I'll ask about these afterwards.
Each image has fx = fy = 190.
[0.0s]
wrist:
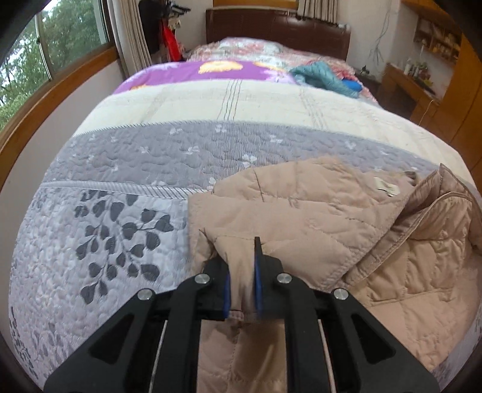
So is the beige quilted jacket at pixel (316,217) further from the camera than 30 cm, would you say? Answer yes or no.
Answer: no
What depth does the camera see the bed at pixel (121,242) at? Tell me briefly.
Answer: Close to 18.9 cm.
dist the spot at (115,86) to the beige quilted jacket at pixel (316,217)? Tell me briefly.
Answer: Straight line: 181.8 cm.
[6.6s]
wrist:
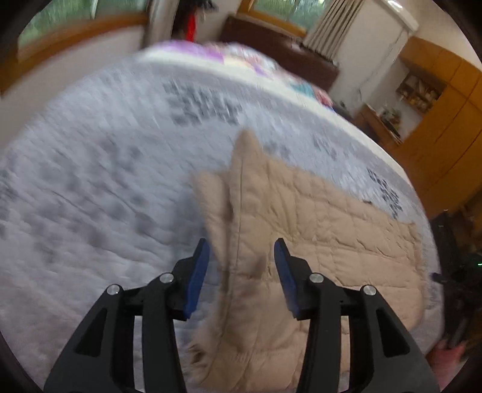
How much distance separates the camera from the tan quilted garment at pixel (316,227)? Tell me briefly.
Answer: Depth: 20.4 cm.
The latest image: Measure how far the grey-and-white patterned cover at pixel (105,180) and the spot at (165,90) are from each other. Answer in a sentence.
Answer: It's about 25.8 cm.
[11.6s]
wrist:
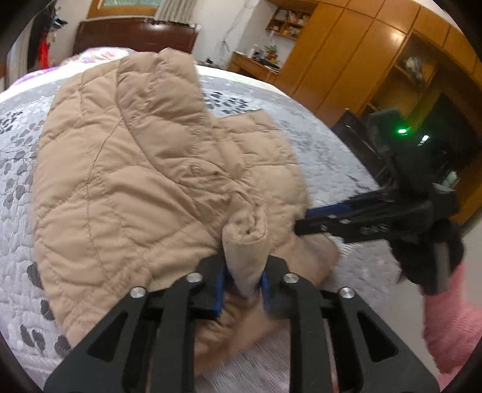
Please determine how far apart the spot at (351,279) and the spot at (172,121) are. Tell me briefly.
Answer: About 29.0 cm, straight-line.
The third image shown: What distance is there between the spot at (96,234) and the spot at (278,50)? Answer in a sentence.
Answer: The distance is about 342.3 cm.
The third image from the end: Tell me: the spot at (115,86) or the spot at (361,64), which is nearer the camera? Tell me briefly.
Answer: The spot at (115,86), I think.
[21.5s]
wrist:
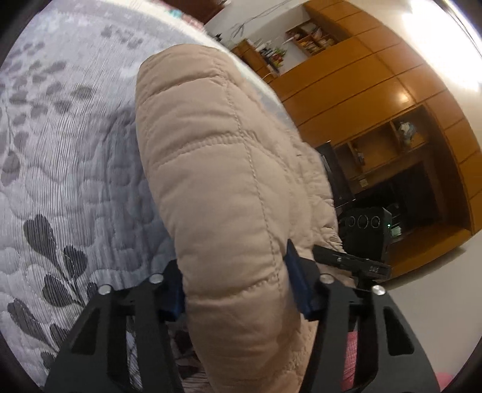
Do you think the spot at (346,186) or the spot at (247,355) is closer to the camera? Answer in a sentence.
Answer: I'd say the spot at (247,355).
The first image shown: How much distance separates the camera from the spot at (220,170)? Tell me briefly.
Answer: Maybe 24.5 cm.
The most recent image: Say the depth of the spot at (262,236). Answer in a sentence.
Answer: Its depth is about 8.2 cm.
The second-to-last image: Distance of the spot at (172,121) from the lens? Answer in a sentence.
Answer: Its depth is about 14.0 cm.
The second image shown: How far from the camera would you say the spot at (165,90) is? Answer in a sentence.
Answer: It's about 32.1 cm away.
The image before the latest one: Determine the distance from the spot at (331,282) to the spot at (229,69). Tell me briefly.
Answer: Roughly 318.9 cm in a straight line.
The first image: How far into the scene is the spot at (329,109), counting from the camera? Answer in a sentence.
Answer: The spot at (329,109) sits about 33.6 cm away.
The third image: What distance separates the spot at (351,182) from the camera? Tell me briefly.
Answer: Depth: 41.2 cm.
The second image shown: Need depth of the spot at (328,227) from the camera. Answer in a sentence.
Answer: I'd estimate 21.2 cm.
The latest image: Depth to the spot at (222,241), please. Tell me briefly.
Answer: Looks like 7.5 cm.
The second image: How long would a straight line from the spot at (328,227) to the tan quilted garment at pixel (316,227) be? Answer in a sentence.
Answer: It's about 2.1 cm.
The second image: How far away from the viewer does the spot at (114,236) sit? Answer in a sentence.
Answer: The camera is 14.9 cm from the spot at (114,236).
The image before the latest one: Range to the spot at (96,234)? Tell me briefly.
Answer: Approximately 8.2 cm.
